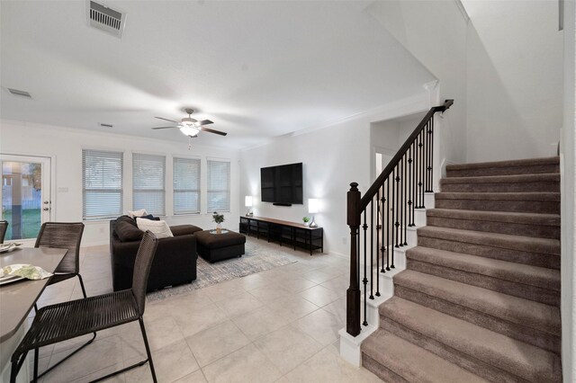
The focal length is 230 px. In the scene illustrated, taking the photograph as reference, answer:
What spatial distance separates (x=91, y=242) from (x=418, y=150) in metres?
7.08

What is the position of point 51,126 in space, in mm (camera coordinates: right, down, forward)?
(-5205, -1437, 4996)

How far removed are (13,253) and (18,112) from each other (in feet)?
13.7

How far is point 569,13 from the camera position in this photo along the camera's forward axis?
2.57 feet

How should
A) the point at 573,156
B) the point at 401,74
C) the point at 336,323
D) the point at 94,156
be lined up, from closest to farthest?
1. the point at 573,156
2. the point at 336,323
3. the point at 401,74
4. the point at 94,156

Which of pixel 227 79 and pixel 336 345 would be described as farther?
pixel 227 79

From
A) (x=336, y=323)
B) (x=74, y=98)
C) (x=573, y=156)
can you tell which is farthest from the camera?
(x=74, y=98)

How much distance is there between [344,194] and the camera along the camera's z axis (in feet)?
14.6

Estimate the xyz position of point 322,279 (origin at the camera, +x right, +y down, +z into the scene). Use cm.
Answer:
(52, 131, 340)

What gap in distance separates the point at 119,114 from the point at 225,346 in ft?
14.8

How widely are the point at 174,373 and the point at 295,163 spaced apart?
456 cm

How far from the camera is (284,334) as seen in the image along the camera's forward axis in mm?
2107

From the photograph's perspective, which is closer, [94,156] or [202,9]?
[202,9]

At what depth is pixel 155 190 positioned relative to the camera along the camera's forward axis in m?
6.30

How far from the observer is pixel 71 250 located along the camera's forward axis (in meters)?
2.28

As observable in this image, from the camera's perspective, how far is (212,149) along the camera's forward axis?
286 inches

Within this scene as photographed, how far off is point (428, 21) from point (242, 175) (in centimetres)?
618

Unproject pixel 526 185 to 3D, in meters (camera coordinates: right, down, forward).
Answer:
(2.43, -0.06, 2.30)

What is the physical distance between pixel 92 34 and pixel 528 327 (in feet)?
13.3

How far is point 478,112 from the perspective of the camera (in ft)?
12.3

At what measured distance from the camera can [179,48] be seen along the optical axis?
2355mm

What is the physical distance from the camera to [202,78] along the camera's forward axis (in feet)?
9.67

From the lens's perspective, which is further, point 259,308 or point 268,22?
point 259,308
